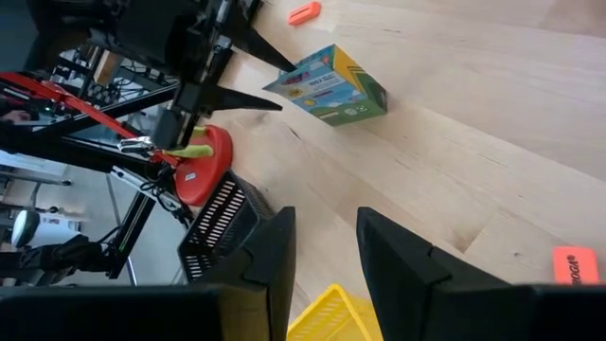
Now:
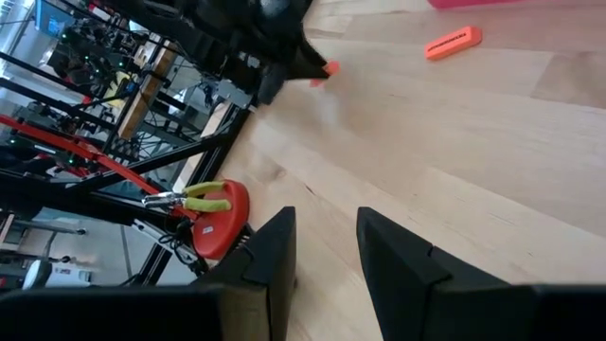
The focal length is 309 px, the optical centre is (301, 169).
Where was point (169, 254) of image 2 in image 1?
[153, 202]
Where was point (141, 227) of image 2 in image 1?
[121, 174]
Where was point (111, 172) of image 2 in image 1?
[83, 116]
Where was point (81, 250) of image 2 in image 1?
[68, 201]
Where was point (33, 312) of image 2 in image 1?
on the gripper
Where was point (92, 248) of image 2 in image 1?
[79, 199]
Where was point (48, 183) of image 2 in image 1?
[12, 125]
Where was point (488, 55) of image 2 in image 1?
out of view
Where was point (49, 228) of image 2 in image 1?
[33, 179]
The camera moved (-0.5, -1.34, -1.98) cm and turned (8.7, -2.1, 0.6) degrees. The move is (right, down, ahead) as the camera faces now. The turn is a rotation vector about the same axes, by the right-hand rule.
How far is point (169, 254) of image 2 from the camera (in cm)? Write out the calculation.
Match in image 1: (153, 202)
Lens distortion: small
With the camera's turn undone = (153, 202) rotated by (-8.7, 2.1, -0.6) degrees = (163, 251)
Disparity in x = 163 − 169 = -6 px, too small to triangulate
Depth by eye ≈ 68.3 cm
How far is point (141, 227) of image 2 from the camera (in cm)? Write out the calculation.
Match in image 1: (121, 174)
Lens distortion: small
With the camera's turn undone = (121, 174) rotated by (-8.7, 2.1, -0.6) degrees = (134, 223)
Disparity in x = 134 − 141 = -7 px, too small to triangulate
Depth by eye ≈ 61.5 cm
